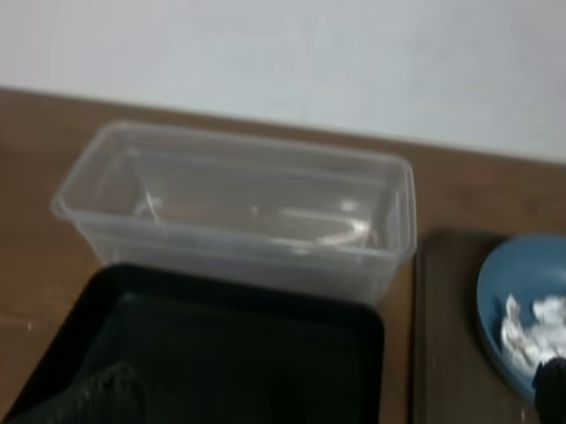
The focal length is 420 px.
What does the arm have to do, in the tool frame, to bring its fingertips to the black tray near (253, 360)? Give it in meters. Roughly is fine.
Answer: Go 0.08 meters to the left, 0.20 meters down and 0.22 meters forward.
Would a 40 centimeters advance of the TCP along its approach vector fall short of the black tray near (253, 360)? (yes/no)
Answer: no
